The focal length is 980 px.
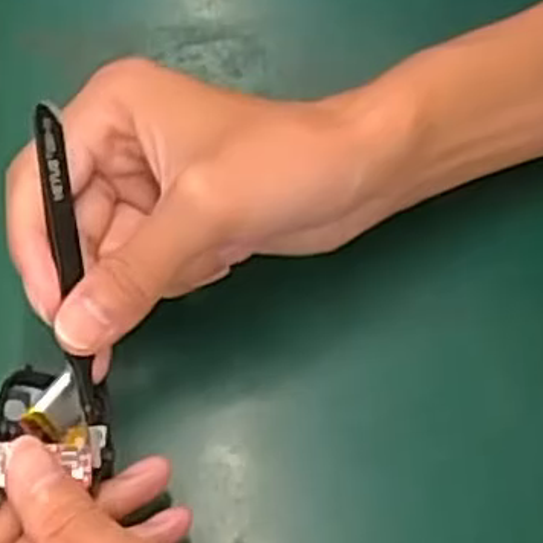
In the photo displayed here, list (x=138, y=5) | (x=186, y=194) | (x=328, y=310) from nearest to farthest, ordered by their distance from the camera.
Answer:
1. (x=186, y=194)
2. (x=328, y=310)
3. (x=138, y=5)

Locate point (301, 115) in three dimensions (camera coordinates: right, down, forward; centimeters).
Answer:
(1.0, -5.3, 34.0)

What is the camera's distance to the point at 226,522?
347 millimetres

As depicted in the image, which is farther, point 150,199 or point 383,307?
point 383,307

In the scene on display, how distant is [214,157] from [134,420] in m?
0.11

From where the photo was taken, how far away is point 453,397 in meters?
0.38

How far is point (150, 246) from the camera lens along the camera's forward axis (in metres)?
0.31

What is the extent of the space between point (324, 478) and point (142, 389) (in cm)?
7.8

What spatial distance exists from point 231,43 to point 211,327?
13.7 centimetres

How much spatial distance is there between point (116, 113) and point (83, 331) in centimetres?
7.4

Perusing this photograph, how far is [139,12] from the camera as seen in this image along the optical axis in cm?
45.4

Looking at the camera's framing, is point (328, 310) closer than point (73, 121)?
No

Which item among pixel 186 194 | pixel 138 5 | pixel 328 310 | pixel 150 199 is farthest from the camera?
pixel 138 5

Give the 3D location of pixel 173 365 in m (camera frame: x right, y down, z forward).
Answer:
(-0.038, 0.037, 0.380)

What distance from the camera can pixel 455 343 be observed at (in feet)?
1.28

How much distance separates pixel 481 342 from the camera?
39.3cm

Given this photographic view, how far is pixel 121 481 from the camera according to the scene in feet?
1.05

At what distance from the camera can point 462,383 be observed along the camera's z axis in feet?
1.27

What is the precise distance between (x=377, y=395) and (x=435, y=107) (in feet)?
0.37

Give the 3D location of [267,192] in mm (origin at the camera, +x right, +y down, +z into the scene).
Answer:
(-1, -25, 313)

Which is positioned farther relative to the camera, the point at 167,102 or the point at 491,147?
the point at 491,147

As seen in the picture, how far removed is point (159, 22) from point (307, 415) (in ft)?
0.64

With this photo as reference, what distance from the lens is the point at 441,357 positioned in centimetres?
39.0
